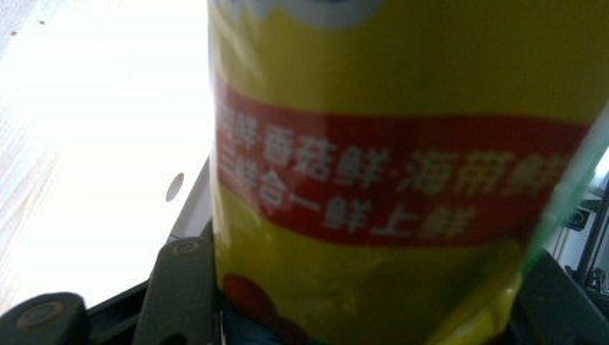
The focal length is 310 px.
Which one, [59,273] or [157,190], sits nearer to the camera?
[59,273]

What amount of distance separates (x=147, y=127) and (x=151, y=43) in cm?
9.4

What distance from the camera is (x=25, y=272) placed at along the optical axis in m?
0.252

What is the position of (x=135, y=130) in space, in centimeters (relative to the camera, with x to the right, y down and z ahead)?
(-17.1, -4.3, 31.6)

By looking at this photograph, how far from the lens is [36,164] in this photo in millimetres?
214

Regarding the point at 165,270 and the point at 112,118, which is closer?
the point at 165,270

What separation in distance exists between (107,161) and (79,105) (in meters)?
0.077

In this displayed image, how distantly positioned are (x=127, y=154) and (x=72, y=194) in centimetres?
6.9

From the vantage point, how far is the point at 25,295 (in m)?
0.264

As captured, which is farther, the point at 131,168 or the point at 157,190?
the point at 157,190

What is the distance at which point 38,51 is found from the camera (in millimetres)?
179

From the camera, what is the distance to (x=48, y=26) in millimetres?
179

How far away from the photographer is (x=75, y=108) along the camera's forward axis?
0.741 ft

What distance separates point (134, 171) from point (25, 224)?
130 millimetres

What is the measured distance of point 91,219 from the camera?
0.308 m

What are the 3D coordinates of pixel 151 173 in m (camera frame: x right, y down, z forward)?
(-0.193, 0.001, 0.395)

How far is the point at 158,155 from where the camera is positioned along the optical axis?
392 millimetres

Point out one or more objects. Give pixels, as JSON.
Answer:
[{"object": "pouch", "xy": [401, 158]}]
